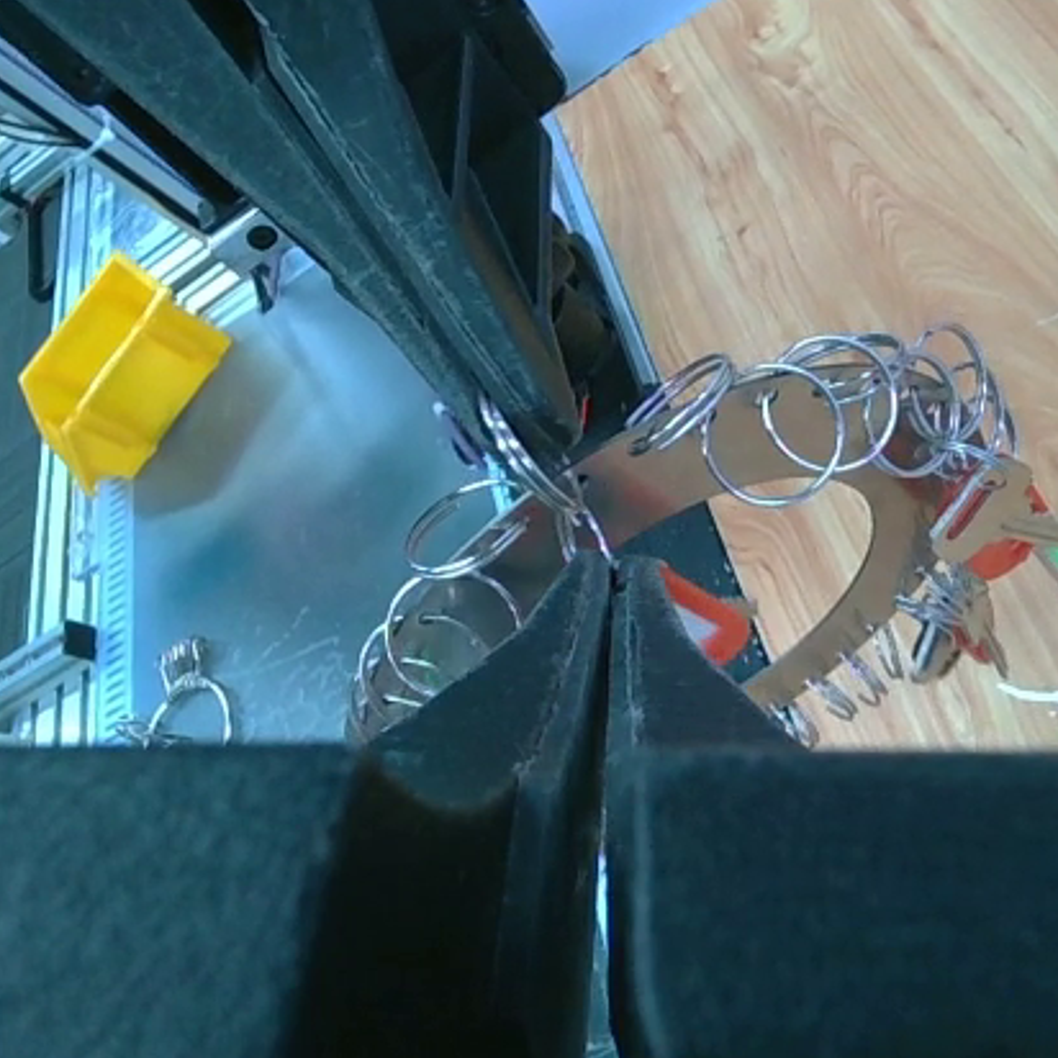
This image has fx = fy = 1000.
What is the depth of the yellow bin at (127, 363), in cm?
82.1
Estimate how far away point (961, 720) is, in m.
0.458
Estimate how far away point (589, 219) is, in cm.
71.7
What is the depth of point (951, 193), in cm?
58.0
